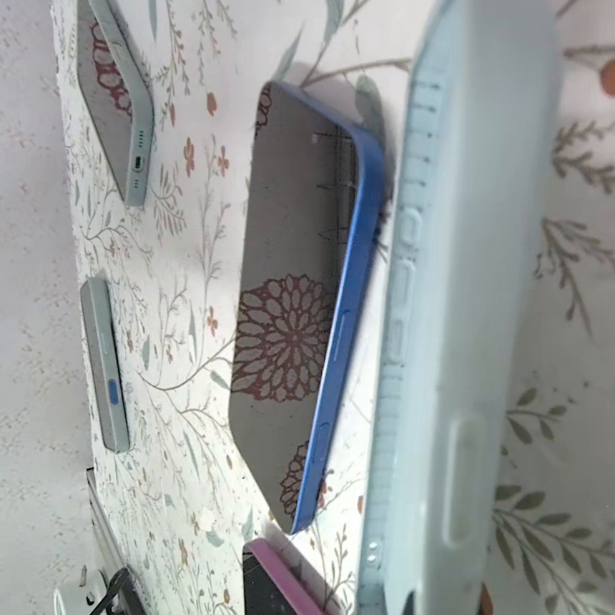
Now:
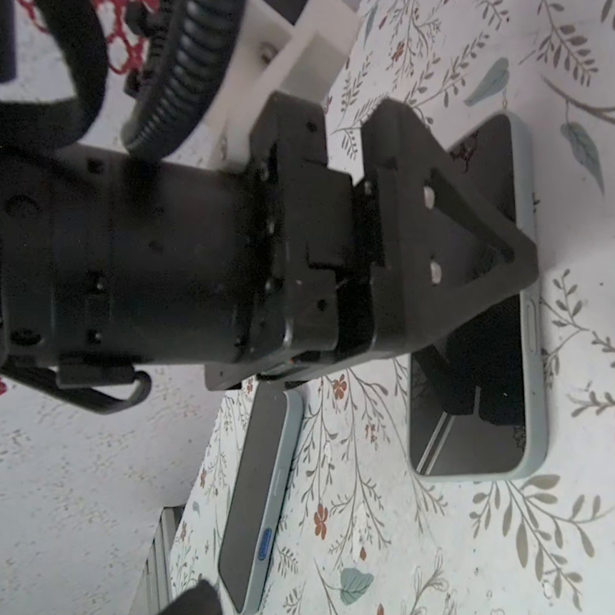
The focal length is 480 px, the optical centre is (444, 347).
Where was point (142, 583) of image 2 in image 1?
[95, 540]
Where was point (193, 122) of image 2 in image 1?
moved
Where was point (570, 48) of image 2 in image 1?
out of view
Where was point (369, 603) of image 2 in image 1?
[150, 351]
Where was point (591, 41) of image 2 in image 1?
out of view
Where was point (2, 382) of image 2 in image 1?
out of view
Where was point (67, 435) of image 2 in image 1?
out of view
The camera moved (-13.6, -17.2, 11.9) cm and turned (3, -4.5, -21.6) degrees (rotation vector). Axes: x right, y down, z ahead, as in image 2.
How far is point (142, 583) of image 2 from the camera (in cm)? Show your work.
Same point in image 1: (95, 540)
Lens distortion: small, but non-square pixels can throw off triangulation
Estimated depth ~ 59.1 cm
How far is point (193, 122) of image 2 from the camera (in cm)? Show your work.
Same point in image 1: it moved, so can't triangulate
Estimated depth ~ 9.7 cm
